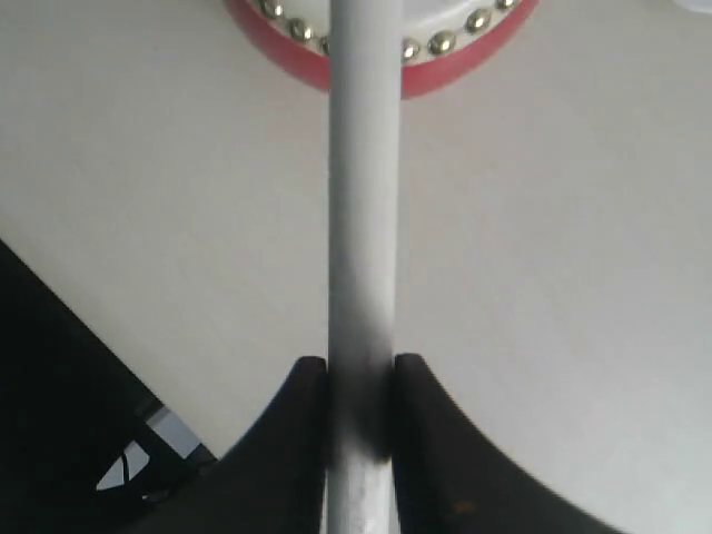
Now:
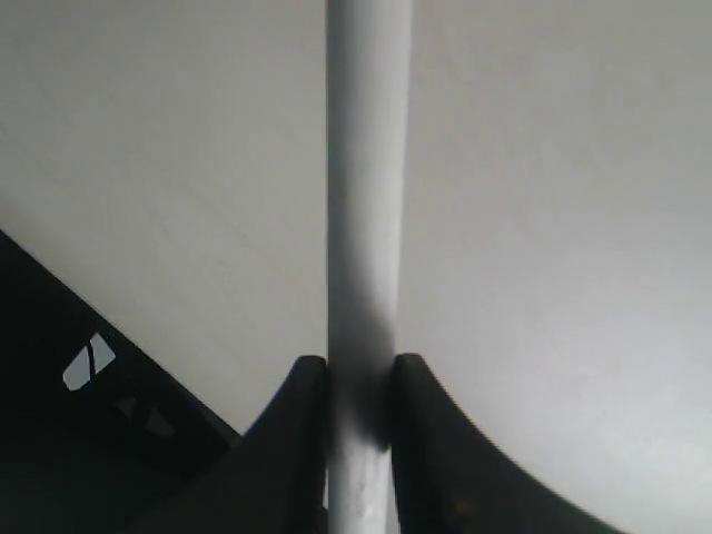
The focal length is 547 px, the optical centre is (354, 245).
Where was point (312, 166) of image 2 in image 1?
[321, 265]
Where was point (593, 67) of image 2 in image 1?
[517, 188]
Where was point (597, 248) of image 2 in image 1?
[543, 321]
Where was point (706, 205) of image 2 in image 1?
[621, 284]
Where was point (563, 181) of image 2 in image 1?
[508, 270]
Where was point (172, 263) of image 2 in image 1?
[215, 345]
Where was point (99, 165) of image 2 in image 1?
[165, 271]
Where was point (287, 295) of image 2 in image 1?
hidden
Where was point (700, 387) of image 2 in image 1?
[652, 442]
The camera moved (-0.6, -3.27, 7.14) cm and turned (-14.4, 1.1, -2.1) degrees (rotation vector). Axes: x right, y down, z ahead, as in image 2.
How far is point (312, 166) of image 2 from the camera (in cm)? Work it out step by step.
Same point in image 1: (321, 265)
Lens distortion: small
With the camera's turn undone = (321, 265) rotated by (14.4, -1.1, 2.1) degrees = (311, 124)
Parallax in y = 124 - 166 = -42 px
Pixels from centre = 124 - 245 = -121 px
Depth = (focal length * move down - pixels from centre * move ahead) / parallax = (547 * (-3.27) - (-121) * 7.14) / (-42) = (-1788.69 - (-863.94)) / (-42) = -924.75 / (-42) = 22.0 cm
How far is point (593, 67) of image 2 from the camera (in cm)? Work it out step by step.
Same point in image 1: (517, 188)
Lens distortion: small
With the camera's turn undone = (517, 188) rotated by (14.4, -1.1, 2.1) degrees = (520, 49)
Parallax in x = 520 - 593 = -73 px
Pixels from centre = 520 - 354 = 166 px
Depth = (focal length * move right - pixels from centre * move ahead) / parallax = (547 * (-0.6) - 166 * 7.14) / (-73) = (-328.2 - 1185.24) / (-73) = -1513.44 / (-73) = 20.7 cm
